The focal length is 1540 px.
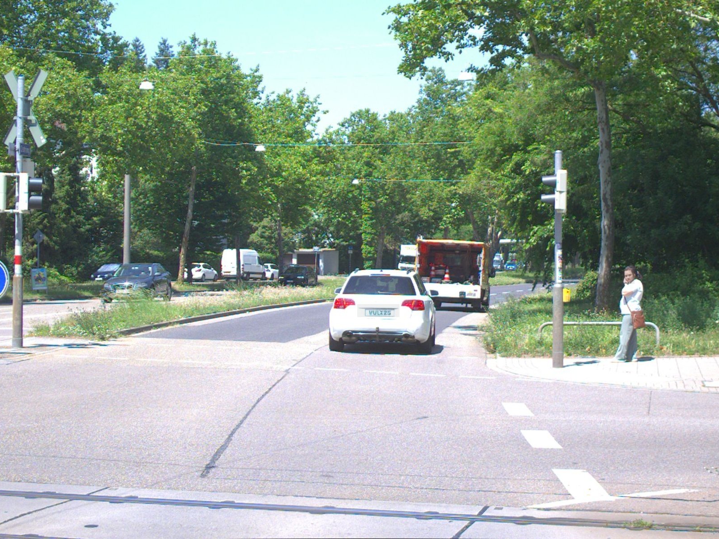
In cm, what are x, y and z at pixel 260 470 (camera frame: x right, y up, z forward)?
(-72, -145, 1120)

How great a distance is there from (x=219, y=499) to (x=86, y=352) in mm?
13794

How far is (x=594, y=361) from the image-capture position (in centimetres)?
2409

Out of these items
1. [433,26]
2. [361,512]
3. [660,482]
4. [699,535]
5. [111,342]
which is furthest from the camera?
[433,26]

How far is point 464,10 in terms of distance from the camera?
33777mm

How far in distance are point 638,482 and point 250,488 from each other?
273 centimetres

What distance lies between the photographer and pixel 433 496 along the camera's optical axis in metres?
10.2

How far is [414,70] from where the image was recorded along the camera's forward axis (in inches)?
1412

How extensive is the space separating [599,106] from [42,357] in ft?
85.4

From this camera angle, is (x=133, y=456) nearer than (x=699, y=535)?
No

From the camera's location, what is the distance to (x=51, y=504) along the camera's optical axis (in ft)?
31.5

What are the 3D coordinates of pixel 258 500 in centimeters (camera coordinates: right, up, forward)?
(-65, -147, 988)

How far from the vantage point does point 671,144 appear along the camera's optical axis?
41067 millimetres

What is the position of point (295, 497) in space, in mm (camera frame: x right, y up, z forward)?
(-417, -1480, 10035)

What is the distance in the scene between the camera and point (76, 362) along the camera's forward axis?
21.3m

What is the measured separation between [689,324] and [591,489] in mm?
18423

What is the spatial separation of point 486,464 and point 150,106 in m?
56.2

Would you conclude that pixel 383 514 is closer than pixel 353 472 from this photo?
Yes

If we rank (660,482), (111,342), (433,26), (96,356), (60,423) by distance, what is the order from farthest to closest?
(433,26) > (111,342) > (96,356) > (60,423) > (660,482)

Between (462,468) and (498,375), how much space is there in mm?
10246

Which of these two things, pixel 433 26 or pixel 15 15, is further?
pixel 15 15

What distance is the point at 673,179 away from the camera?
41104mm

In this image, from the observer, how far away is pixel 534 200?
1938 inches
